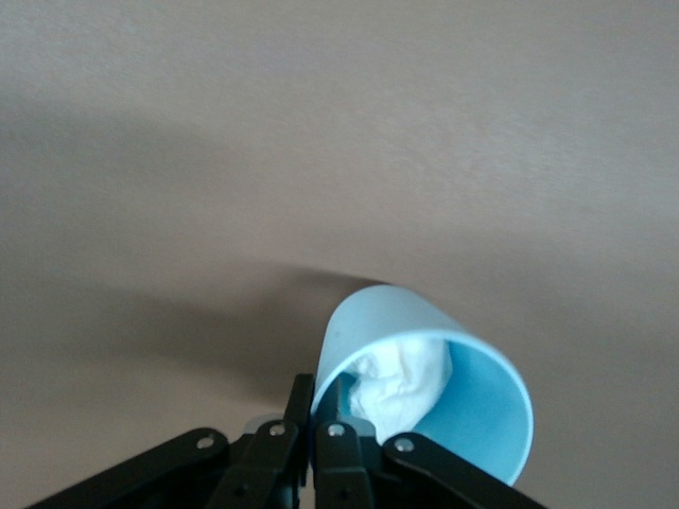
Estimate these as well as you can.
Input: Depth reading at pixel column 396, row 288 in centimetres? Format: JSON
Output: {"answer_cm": 19.7}
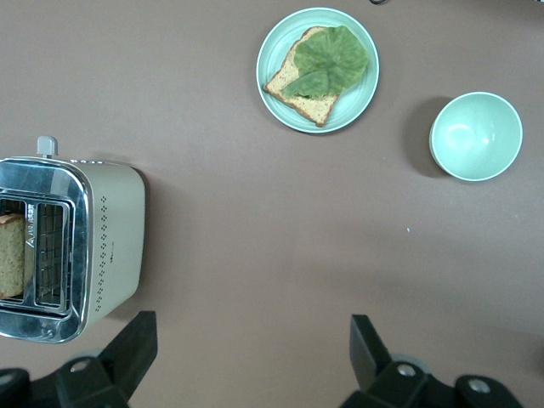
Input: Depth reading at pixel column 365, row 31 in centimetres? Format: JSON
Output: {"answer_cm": 53.2}
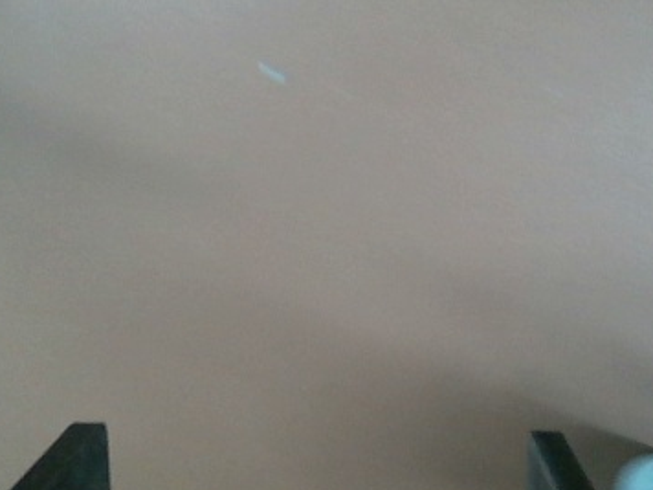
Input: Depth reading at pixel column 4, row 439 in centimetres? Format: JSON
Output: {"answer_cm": 53.1}
